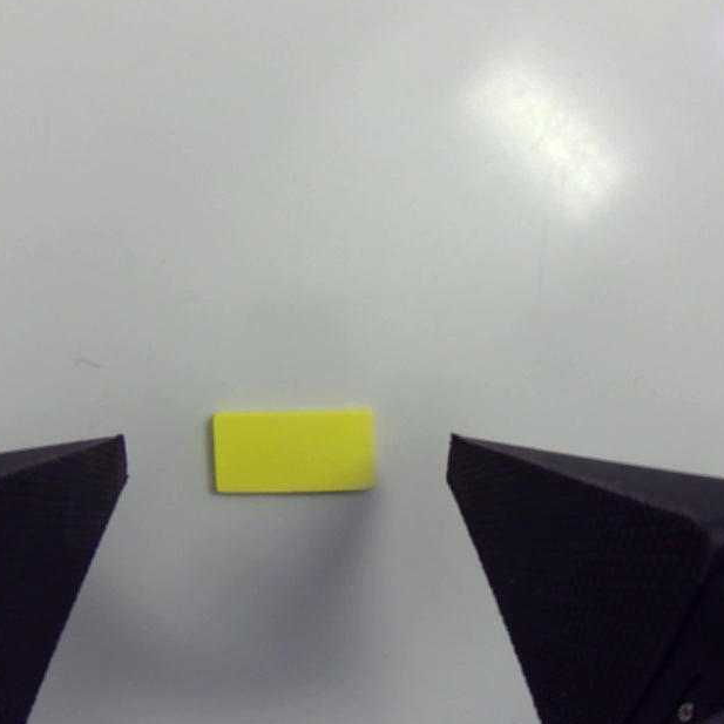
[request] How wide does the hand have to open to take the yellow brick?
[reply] 2.3 cm
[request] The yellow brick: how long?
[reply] 4.3 cm
